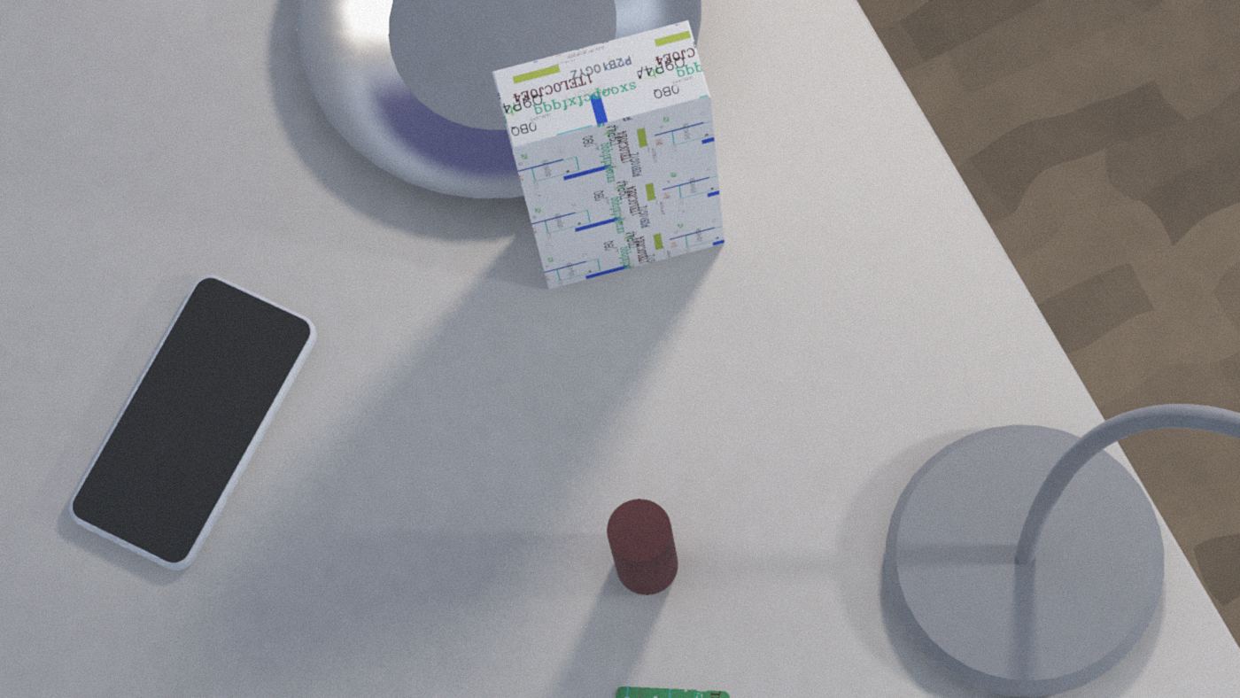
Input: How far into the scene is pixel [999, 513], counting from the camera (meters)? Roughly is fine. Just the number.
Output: 1.4
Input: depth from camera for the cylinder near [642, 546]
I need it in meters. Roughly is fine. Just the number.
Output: 1.4
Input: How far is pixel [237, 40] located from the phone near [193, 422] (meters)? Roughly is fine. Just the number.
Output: 0.2
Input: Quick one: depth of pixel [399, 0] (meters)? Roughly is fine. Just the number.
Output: 1.6
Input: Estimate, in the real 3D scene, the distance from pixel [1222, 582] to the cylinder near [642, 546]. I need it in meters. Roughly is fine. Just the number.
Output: 0.9
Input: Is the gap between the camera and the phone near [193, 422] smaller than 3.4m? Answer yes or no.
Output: yes
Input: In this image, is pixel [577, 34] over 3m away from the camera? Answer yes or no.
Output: no
